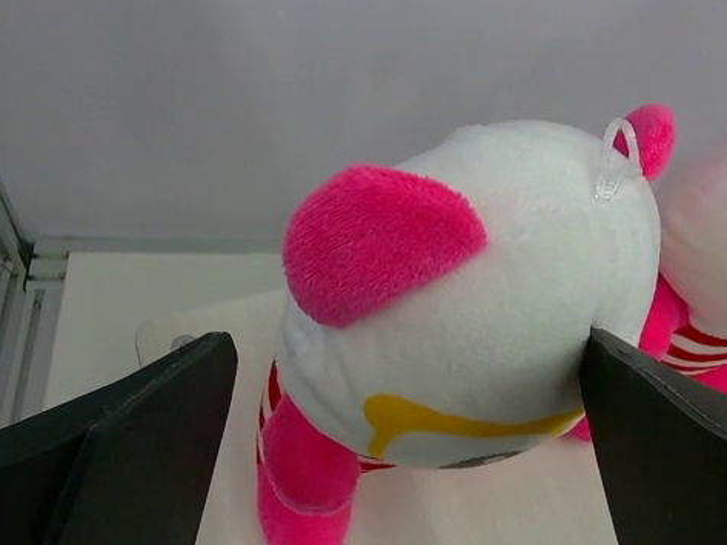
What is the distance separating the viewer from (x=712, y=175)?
18.4 cm

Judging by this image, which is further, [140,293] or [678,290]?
[140,293]

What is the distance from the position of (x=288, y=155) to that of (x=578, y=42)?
318 mm

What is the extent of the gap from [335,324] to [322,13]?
453 mm

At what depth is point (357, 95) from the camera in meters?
0.596

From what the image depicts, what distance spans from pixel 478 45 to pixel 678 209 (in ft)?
1.360

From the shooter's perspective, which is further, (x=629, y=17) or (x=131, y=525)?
(x=629, y=17)

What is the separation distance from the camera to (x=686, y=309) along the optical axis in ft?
0.756

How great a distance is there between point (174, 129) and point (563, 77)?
397 mm

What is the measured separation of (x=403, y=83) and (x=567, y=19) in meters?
0.166

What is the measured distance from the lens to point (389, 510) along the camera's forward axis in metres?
0.253

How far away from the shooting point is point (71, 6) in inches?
19.39

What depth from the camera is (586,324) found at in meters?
0.136

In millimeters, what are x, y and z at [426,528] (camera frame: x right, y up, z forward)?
(27, -108, 251)

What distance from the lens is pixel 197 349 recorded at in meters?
0.131

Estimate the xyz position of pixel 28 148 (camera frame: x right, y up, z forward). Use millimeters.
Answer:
(-331, 123, 610)

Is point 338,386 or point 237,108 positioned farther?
point 237,108

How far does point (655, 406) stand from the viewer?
3.89 inches

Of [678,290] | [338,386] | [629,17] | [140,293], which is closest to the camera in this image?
[338,386]

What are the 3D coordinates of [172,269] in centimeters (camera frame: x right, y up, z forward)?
(-22.1, 0.4, 71.2)

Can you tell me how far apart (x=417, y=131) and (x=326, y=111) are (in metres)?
0.101

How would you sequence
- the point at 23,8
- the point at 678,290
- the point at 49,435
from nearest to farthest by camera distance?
the point at 49,435
the point at 678,290
the point at 23,8

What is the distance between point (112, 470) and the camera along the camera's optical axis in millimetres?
93
